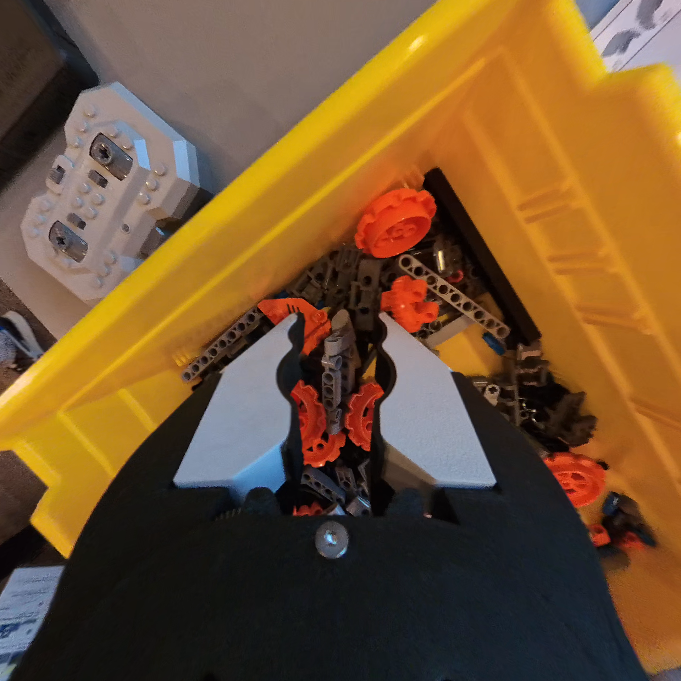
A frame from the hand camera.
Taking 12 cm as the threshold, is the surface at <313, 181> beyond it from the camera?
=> no
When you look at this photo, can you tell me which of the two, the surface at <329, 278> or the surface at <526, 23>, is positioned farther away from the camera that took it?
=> the surface at <329, 278>
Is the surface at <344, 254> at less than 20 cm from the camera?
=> yes
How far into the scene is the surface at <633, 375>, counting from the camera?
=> about 11.0 cm
